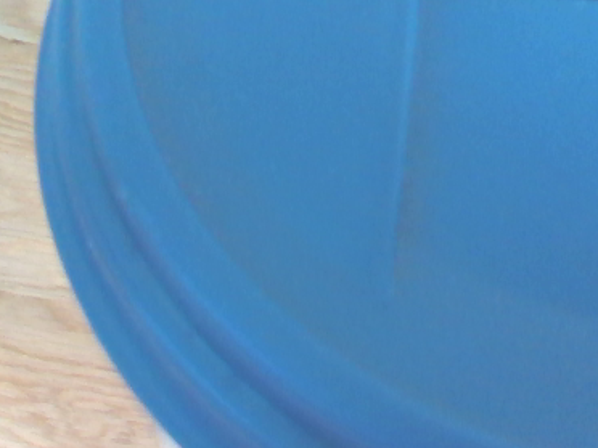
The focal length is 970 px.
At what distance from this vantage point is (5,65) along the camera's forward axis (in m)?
0.36

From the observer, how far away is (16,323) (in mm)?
309

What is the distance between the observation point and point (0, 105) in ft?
1.14

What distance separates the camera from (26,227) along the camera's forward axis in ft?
1.07

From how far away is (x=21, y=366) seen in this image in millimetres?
303

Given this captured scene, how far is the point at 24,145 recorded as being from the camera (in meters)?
0.34

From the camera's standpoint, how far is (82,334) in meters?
0.31

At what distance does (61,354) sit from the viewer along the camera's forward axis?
1.004 ft

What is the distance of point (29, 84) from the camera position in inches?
13.92
